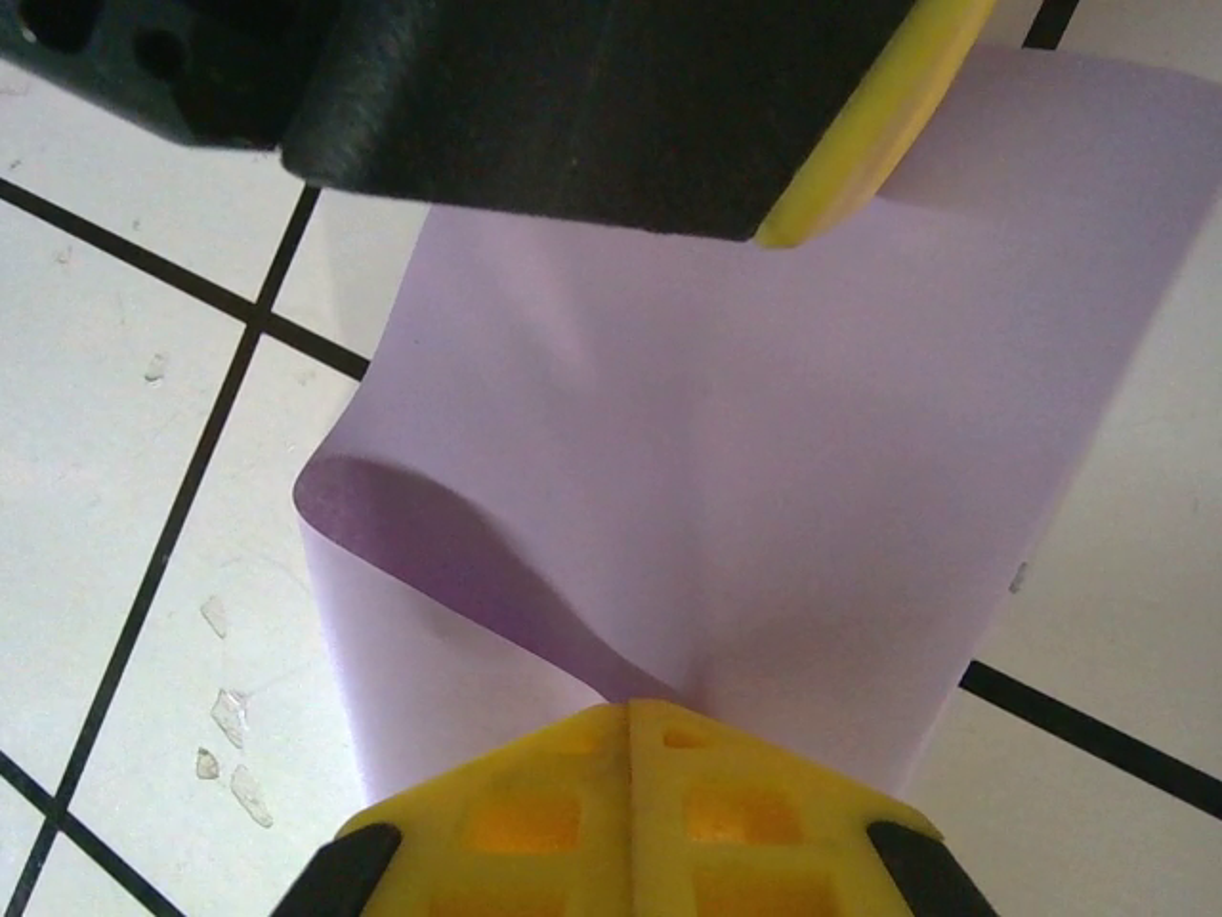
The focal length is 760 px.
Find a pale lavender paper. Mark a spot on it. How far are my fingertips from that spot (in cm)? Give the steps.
Where the fingertips would meet: pixel (627, 744), depth ≈ 9.3 cm
Pale lavender paper: pixel (745, 482), depth ≈ 10.3 cm
Forward = object depth - fingertip depth = 10.3 - 9.3 = 1.0 cm
Right of the fingertips ≈ 1.6 cm
Down from the fingertips ≈ -3.2 cm
Straight-line distance = √(forward² + right² + down²) = √(1.0² + 1.6² + (-3.2)²) = 3.7 cm
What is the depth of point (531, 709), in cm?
10.9
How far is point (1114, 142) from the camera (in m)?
0.091
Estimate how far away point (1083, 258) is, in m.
0.092
